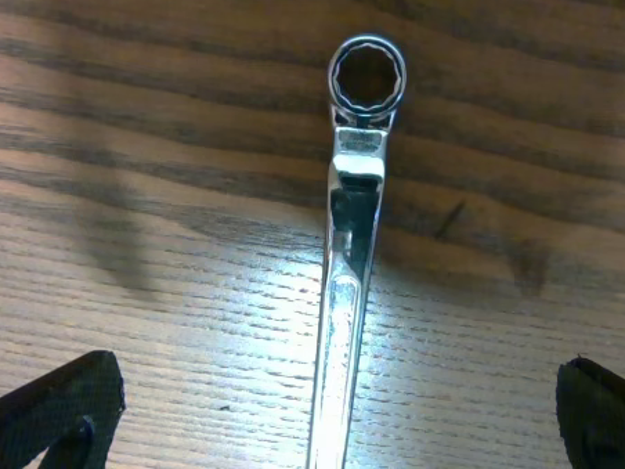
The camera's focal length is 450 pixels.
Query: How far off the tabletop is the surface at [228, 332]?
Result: Around 0.0 inches
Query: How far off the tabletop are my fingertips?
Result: Around 0.8 inches
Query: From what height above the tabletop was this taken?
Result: Around 3.9 inches
